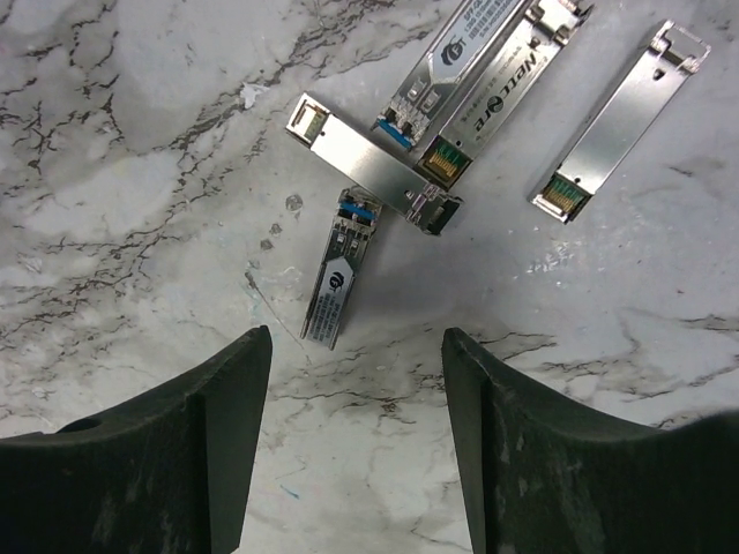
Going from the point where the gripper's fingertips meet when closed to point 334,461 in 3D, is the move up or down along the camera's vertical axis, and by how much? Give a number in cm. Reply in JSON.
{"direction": "down", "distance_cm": 5.9}

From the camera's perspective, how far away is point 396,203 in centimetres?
14.0

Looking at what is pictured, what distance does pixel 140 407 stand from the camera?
86 mm

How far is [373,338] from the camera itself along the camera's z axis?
6.68 inches

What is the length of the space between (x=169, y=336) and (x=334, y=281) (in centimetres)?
8.1

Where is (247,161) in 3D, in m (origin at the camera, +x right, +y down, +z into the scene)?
(-0.043, -0.041, 0.154)

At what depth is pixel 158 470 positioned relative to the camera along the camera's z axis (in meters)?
0.074

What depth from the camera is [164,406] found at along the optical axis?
3.37 inches

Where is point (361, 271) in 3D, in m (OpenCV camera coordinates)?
(-0.004, -0.003, 0.161)

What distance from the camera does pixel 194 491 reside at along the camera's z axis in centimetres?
8.8

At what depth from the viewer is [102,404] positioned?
209mm

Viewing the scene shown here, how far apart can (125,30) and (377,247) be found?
0.109 m

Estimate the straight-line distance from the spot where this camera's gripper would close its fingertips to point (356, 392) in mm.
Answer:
40

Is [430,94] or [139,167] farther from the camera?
[139,167]

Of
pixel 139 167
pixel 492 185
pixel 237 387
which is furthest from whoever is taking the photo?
pixel 139 167

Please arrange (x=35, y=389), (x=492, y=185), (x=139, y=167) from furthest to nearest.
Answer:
(x=35, y=389) > (x=139, y=167) > (x=492, y=185)

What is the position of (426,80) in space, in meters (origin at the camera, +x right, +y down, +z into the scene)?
(0.015, -0.057, 0.127)

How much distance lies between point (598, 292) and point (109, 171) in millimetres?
178

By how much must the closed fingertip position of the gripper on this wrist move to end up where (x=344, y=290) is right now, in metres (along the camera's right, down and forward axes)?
(-0.004, -0.016, 0.008)

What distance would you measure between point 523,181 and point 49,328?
206 millimetres

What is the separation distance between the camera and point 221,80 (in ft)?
0.479

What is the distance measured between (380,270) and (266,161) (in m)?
0.054

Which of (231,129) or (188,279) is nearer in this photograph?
(231,129)

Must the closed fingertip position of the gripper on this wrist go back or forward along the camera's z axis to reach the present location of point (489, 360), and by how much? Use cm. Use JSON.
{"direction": "back", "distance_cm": 3.6}

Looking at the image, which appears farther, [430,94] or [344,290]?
[344,290]

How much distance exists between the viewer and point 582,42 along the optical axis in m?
0.124

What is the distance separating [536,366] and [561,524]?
4.15 inches
